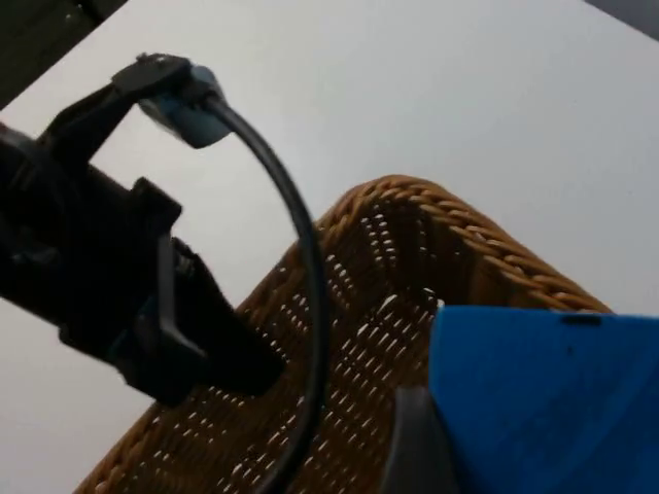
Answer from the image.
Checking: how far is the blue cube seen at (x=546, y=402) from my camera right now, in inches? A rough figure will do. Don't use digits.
four inches
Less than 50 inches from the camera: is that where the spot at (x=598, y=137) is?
yep
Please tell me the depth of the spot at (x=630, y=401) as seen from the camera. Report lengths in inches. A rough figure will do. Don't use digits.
four inches
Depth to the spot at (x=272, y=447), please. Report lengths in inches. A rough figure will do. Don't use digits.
fifteen inches
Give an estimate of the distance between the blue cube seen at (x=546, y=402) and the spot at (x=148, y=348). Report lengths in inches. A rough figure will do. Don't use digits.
six inches
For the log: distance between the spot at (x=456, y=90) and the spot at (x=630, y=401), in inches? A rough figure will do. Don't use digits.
eighteen inches
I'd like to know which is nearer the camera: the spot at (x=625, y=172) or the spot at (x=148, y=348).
the spot at (x=148, y=348)
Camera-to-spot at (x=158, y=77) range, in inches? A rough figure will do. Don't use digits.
ten inches
